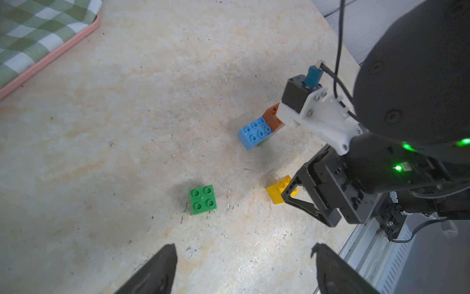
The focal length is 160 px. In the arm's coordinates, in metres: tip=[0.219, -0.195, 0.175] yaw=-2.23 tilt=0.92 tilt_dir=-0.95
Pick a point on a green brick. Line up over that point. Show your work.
Green brick: at (201, 195)
Going straight down, the gripper lands at: (200, 236)
Offset right in the picture ≈ -0.009 m
Offset up in the picture ≈ 0.047 m
Picture right, in the arm's axes = (cos(yaw), sin(yaw)) = (cos(-2.23), sin(-2.23)) = (-0.612, -0.790)
Picture up, in the arm's axes = (-sin(yaw), cos(yaw)) = (0.790, -0.612)
Move = offset right × picture right + offset up × picture up = -0.009 × (-0.612, -0.790) + 0.047 × (0.790, -0.612) = (0.043, -0.022) m
Goal = tip + move = (0.219, -0.195) + (0.043, -0.022) = (0.262, -0.217) m
Distance to move = √(0.043² + (-0.022)²) = 0.048 m
Lined up before moving (within 0.02 m)? 0.048 ≥ 0.02, so no
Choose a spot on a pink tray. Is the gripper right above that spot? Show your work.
Pink tray: at (66, 46)
Going straight down, the gripper lands at: (200, 236)
Offset right in the picture ≈ -0.219 m
Offset up in the picture ≈ 0.242 m
Picture right, in the arm's axes = (cos(yaw), sin(yaw)) = (cos(-2.23), sin(-2.23)) = (-0.612, -0.790)
Picture up, in the arm's axes = (-sin(yaw), cos(yaw)) = (0.790, -0.612)
Move = offset right × picture right + offset up × picture up = -0.219 × (-0.612, -0.790) + 0.242 × (0.790, -0.612) = (0.325, 0.025) m
Goal = tip + move = (0.219, -0.195) + (0.325, 0.025) = (0.544, -0.170) m
Distance to move = √(0.325² + 0.025²) = 0.326 m
Lined up (within 0.02 m)? 0.326 ≥ 0.02, so no
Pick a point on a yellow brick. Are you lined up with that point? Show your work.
Yellow brick: at (275, 190)
Going straight down, the gripper lands at: (200, 236)
Offset right in the picture ≈ 0.112 m
Offset up in the picture ≈ 0.064 m
Picture right, in the arm's axes = (cos(yaw), sin(yaw)) = (cos(-2.23), sin(-2.23)) = (-0.612, -0.790)
Picture up, in the arm's axes = (-sin(yaw), cos(yaw)) = (0.790, -0.612)
Move = offset right × picture right + offset up × picture up = 0.112 × (-0.612, -0.790) + 0.064 × (0.790, -0.612) = (-0.018, -0.128) m
Goal = tip + move = (0.219, -0.195) + (-0.018, -0.128) = (0.201, -0.323) m
Distance to move = √((-0.018)² + (-0.128)²) = 0.129 m
Lined up (within 0.02 m)? 0.129 ≥ 0.02, so no
